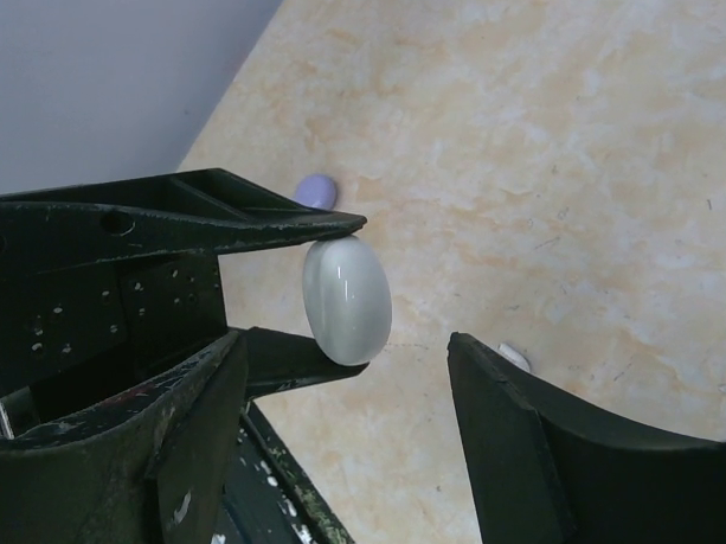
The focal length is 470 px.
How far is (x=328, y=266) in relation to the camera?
158 millimetres

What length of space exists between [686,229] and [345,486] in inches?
12.81

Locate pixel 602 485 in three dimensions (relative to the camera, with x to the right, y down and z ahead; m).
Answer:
(0.030, 0.027, 0.058)

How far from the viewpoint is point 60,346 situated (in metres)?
0.155

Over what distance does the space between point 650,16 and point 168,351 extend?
418 mm

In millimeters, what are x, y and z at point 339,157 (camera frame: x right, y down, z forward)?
(-25, -123, 500)

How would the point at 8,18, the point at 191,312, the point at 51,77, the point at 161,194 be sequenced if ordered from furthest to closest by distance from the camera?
the point at 51,77, the point at 8,18, the point at 191,312, the point at 161,194

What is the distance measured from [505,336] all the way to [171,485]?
30.6 cm

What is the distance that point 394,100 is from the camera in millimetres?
480

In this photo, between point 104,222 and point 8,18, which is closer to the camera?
point 104,222

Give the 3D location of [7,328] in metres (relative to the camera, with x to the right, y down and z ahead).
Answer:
(-0.109, 0.017, 0.141)

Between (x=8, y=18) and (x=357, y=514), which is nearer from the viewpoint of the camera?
(x=357, y=514)

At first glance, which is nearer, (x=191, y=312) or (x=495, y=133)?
(x=191, y=312)

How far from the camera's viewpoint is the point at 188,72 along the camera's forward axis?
2.237 ft

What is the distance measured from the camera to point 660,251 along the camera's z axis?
1.027 ft

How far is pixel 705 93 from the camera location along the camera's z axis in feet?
1.064

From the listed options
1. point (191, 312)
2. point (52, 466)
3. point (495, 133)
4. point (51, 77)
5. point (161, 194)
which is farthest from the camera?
point (51, 77)

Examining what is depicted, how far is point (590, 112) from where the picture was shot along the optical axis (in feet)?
1.196

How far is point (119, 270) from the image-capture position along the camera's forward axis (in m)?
0.172

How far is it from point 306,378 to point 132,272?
0.078 meters

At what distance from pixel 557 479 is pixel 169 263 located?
16.7 centimetres

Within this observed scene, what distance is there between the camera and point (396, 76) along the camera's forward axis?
0.488m

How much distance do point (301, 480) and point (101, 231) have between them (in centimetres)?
35.0
